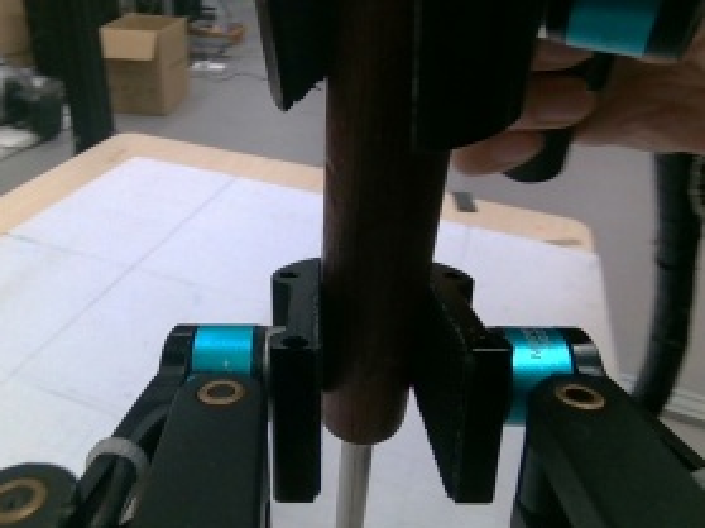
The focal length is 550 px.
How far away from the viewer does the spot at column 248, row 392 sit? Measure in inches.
2.8 inches

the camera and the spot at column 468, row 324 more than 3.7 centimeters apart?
Yes

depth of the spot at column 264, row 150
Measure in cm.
231.8 centimeters

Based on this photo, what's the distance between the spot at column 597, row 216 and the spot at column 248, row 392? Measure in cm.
221.5 centimeters

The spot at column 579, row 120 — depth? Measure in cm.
18.3 centimeters

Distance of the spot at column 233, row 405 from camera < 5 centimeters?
No

